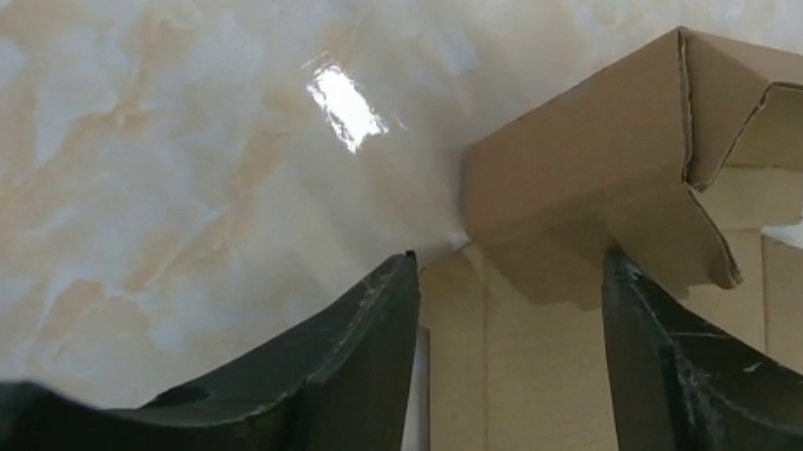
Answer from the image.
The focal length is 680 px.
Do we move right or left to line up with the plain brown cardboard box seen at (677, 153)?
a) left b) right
b

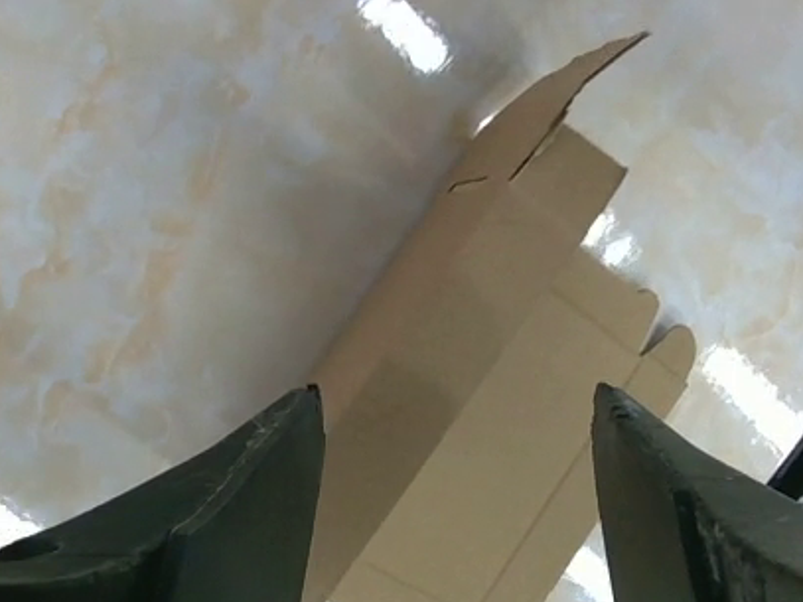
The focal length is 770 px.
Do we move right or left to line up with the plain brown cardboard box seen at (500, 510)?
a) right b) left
a

